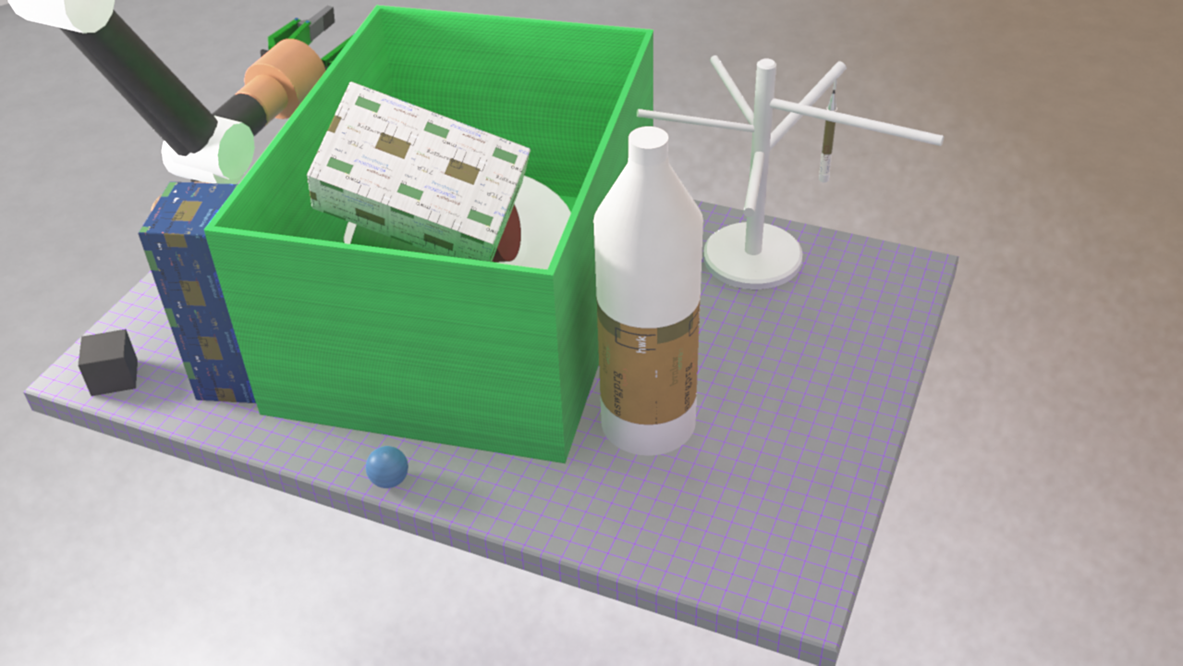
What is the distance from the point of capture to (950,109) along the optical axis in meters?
2.715

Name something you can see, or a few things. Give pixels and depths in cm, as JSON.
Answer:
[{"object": "box", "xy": [416, 176], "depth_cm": 102.7}, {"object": "ball", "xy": [386, 467], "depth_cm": 107.2}]

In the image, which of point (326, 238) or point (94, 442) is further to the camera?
point (94, 442)

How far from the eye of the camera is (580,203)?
1035 millimetres

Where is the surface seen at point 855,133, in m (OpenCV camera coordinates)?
(0.569, -0.429, 2.656)

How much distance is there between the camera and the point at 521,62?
1.307m

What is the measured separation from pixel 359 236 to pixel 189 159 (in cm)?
30.8

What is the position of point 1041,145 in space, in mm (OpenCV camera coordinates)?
(949, -395, 2601)

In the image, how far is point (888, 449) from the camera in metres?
1.114

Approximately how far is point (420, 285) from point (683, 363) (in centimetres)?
23.3

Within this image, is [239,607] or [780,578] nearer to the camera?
[780,578]

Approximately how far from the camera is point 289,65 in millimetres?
1360

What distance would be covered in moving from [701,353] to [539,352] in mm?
242

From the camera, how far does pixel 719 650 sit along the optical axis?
171.0cm

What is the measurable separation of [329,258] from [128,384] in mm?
318

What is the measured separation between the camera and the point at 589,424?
114.8 centimetres

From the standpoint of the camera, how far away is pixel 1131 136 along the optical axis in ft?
8.583
